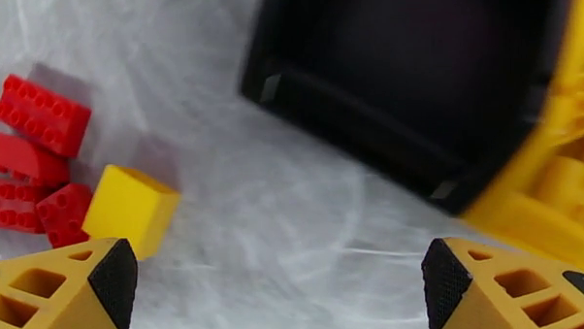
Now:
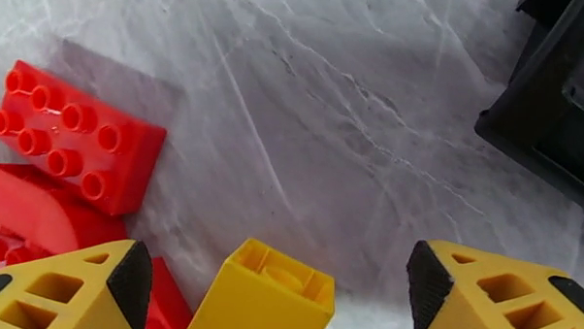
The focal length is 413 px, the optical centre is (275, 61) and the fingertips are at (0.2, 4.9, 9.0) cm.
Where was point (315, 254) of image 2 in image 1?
[170, 179]
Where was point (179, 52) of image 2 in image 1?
[99, 67]
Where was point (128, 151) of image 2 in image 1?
[71, 120]
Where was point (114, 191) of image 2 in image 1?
[62, 141]
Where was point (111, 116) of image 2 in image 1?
[61, 101]
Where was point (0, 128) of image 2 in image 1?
out of view
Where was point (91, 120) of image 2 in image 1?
[50, 103]
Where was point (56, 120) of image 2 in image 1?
[32, 104]
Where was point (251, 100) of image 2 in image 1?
[136, 91]
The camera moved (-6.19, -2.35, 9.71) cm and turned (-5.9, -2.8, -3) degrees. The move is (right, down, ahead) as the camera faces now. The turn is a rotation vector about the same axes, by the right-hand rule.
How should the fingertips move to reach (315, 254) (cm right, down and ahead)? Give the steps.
In image 1: (170, 179)
Lens distortion: too large to triangulate
Depth ≈ 12.1 cm
Right of the camera ≈ 1.3 cm
Down from the camera ≈ 6.2 cm
From the fingertips = (right, down, depth) - fingertips = (1.3, 6.2, 12.1) - (0.2, 4.9, 9.0) = (1.1, 1.3, 3.1) cm
Would the fingertips close on that exact spot? no
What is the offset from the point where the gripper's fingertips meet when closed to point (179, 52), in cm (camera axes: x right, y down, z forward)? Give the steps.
In image 1: (99, 67)
Lens distortion: too large to triangulate
Depth ≈ 14.3 cm
Right of the camera = (x - centre x) * depth / focal length = (179 - 275) * 14.3 / 413 = -3.3 cm
Down from the camera = (y - centre y) * depth / focal length = (52 - 61) * 14.3 / 413 = -0.3 cm
From the fingertips = (right, down, depth) - fingertips = (-3.3, -0.3, 14.3) - (0.2, 4.9, 9.0) = (-3.5, -5.2, 5.3) cm
Would the fingertips close on that exact spot? no
